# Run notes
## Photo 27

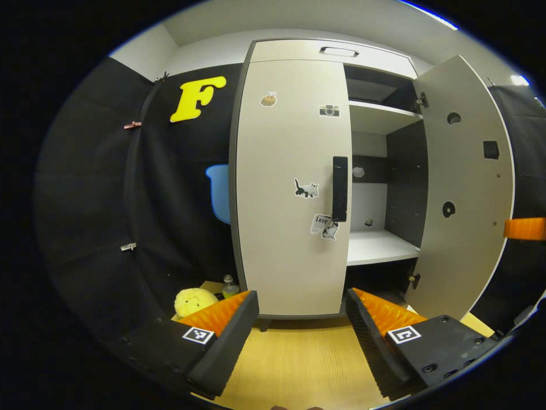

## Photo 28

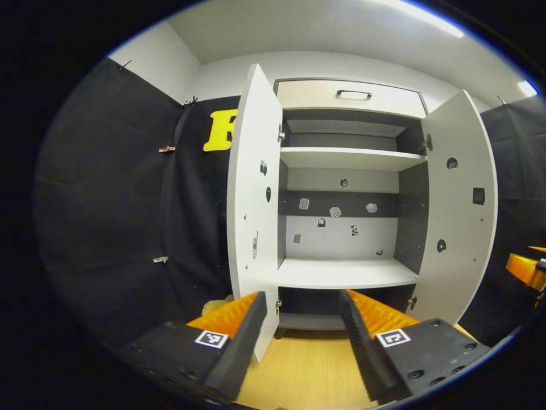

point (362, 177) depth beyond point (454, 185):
44.0 cm
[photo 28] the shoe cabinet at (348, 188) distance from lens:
73.9 cm
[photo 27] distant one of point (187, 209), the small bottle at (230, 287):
point (187, 209)
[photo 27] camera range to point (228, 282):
60.3 cm
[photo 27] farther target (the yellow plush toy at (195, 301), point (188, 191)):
point (188, 191)
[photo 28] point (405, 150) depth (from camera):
56.8 cm
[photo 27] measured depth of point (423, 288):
34.7 cm
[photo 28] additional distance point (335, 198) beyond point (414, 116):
35.8 cm
